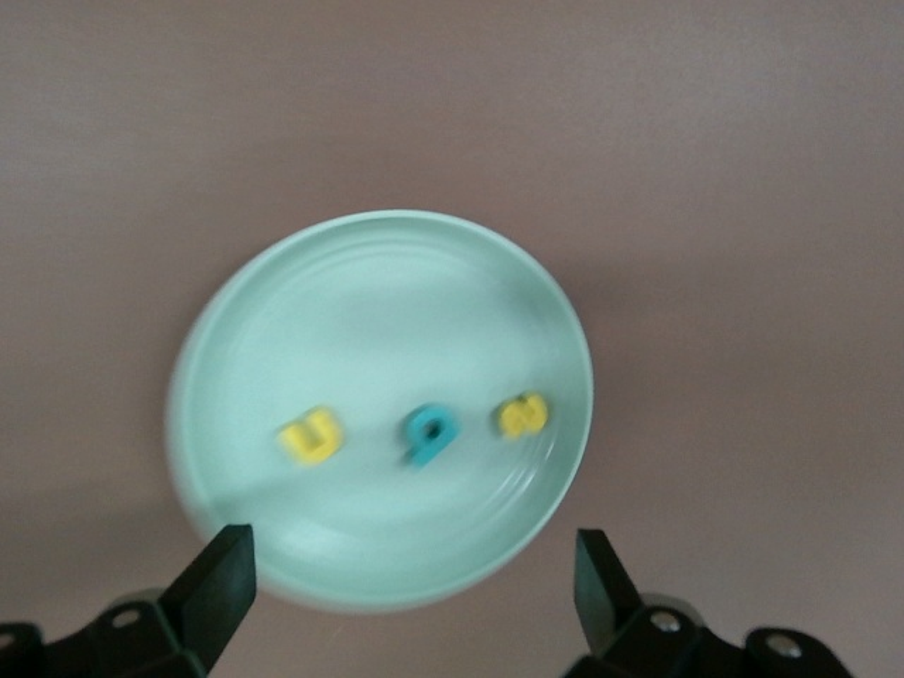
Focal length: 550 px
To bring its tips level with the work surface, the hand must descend 125 millimeters.
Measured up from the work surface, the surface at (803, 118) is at 0 millimeters.
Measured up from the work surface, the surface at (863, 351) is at 0 millimeters.
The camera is 269 millimeters above the work surface.
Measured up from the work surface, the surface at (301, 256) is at 16 millimeters.
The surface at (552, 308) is 20 millimeters above the work surface.
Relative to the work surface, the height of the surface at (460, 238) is 19 millimeters.
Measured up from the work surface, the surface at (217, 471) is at 19 millimeters.
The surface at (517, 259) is 23 millimeters above the work surface.
